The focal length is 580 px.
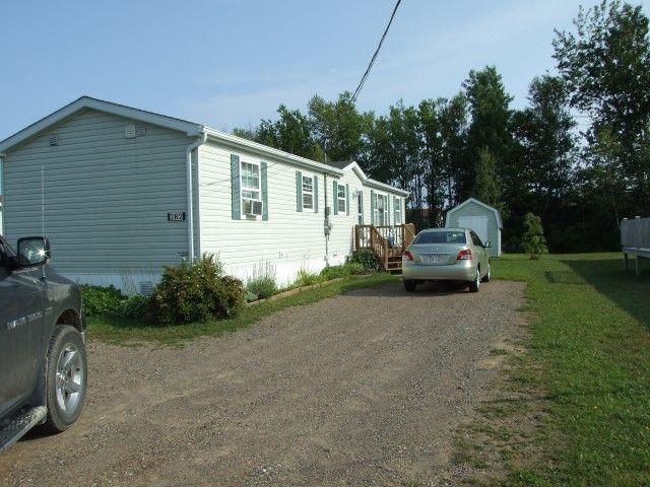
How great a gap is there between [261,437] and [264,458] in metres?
0.42

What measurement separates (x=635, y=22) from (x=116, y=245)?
4077 cm

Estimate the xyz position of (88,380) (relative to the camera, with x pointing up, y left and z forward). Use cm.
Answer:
(-154, 264, 645)

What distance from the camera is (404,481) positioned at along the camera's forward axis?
3.65 metres

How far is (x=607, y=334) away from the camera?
26.0 feet

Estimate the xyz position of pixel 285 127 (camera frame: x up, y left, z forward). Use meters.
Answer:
(9.83, 3.30, 48.81)

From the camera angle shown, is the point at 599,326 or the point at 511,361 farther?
the point at 599,326

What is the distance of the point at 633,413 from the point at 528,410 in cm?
79

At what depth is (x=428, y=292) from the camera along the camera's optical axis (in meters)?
13.6

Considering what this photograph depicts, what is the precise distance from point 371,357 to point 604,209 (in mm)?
33558

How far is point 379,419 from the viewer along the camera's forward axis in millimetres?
4836

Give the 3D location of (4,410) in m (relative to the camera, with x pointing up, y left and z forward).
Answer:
(-1.08, 2.07, 3.73)

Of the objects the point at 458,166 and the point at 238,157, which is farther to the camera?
the point at 458,166

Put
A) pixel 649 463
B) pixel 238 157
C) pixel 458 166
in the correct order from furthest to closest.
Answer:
1. pixel 458 166
2. pixel 238 157
3. pixel 649 463

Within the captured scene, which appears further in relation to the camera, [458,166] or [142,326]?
[458,166]

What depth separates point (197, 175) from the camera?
37.8 ft

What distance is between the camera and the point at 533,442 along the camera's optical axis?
4.16m

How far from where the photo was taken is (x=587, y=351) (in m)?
6.87

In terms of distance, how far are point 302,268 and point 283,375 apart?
33.8ft

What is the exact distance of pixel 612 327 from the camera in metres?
8.43

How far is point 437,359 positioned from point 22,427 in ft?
15.1

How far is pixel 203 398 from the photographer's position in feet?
18.5

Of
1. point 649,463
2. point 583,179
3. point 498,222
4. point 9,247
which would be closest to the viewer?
point 649,463
